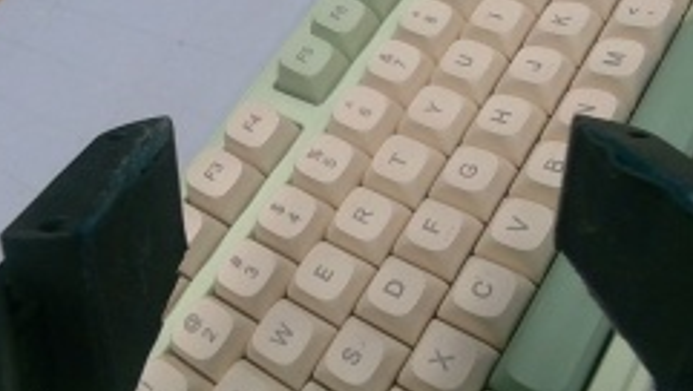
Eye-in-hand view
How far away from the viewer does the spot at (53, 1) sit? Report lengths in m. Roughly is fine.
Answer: 0.34
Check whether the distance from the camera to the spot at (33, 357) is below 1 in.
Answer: No
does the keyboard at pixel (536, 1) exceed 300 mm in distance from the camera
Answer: No
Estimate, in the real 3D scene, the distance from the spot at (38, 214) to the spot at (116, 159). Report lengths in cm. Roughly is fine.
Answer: 2
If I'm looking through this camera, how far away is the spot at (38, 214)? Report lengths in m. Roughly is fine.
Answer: 0.08
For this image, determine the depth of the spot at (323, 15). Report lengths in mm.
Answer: 201
